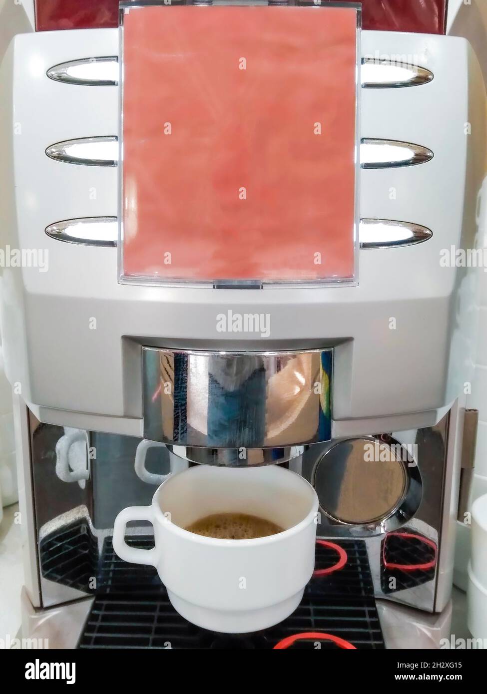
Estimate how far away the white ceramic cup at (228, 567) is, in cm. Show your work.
Opposite edges: (113, 548), (315, 548)
Actual span ≈ 12.4 cm
Apparent span = 315 - 113 = 202 px
Focal length ≈ 570 px
Depth = focal length · actual span / apparent span = 570 · 12.4 / 202 = 35.0 cm
